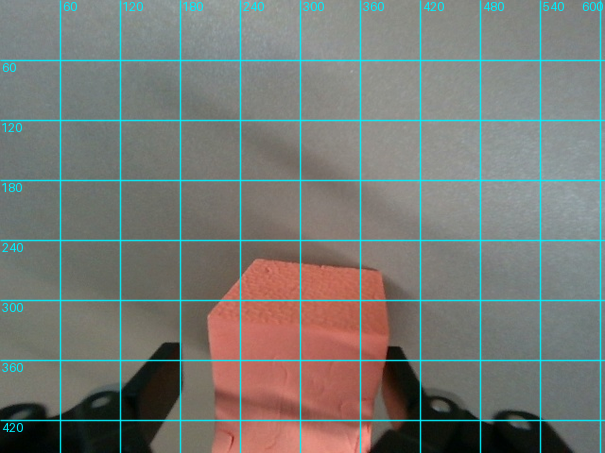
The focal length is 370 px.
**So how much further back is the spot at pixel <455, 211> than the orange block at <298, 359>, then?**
Estimated 34 mm.

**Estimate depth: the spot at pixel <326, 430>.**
Estimated at 122 mm.

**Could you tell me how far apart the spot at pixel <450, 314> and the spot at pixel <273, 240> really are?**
Just about 86 mm.

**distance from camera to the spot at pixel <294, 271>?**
That's 158 mm.

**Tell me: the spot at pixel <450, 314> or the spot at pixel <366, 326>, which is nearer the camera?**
Going with the spot at pixel <366, 326>.

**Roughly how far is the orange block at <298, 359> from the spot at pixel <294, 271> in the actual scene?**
Looks like 47 mm.

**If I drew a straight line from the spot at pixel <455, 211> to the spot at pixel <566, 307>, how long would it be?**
Best guess: 63 mm.

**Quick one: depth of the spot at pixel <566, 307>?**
Estimated at 153 mm.

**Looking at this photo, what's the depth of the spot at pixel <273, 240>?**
168 mm or so.

